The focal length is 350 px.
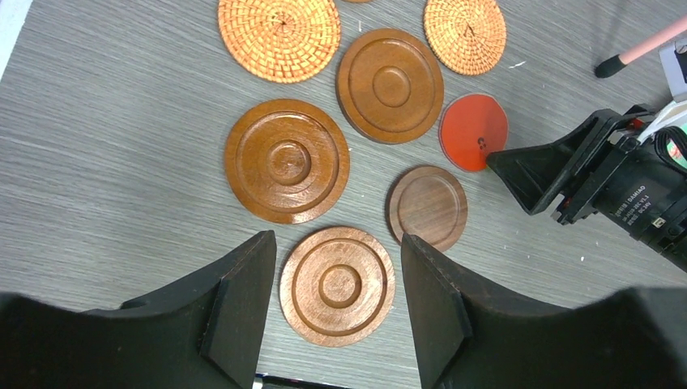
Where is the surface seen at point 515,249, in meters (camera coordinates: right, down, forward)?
(0.191, 0.060, 0.386)

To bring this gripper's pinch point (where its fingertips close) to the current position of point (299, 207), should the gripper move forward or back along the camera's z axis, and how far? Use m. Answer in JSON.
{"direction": "forward", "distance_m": 0.159}

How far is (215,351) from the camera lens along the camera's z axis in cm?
8.0

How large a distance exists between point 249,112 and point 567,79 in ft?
1.20

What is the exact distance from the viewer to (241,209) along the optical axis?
30.2 centimetres

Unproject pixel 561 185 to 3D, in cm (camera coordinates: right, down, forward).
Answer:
(18.3, -0.8, 29.0)

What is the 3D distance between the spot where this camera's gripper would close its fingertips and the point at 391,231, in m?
0.20

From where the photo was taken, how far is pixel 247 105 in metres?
0.30

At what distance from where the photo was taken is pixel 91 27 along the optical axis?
270 millimetres

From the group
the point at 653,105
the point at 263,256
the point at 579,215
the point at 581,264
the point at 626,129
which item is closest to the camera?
the point at 263,256

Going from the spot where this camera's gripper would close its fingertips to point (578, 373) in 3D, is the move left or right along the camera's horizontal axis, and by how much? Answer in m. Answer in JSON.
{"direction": "right", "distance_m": 0.033}

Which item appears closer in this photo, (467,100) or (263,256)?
(263,256)

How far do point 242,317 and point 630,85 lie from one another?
0.55 m

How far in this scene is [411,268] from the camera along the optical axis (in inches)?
5.02

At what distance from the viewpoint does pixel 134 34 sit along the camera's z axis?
27.8cm

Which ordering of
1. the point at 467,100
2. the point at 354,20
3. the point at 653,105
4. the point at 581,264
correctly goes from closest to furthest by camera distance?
the point at 354,20 < the point at 467,100 < the point at 581,264 < the point at 653,105

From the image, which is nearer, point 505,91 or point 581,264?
point 505,91

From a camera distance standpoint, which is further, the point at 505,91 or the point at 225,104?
the point at 505,91

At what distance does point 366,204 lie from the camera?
0.34 meters

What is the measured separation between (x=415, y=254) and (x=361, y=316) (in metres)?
0.23

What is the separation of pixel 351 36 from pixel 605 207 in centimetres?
26.3

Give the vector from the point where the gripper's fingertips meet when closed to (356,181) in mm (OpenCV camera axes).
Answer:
(16, -31, 183)

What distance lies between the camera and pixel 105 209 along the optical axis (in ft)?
0.90

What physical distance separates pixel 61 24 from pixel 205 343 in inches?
12.25

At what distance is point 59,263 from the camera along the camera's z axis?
264 millimetres

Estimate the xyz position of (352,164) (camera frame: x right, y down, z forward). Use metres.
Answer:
(0.009, -0.029, 0.331)

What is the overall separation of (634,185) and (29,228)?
0.45 m
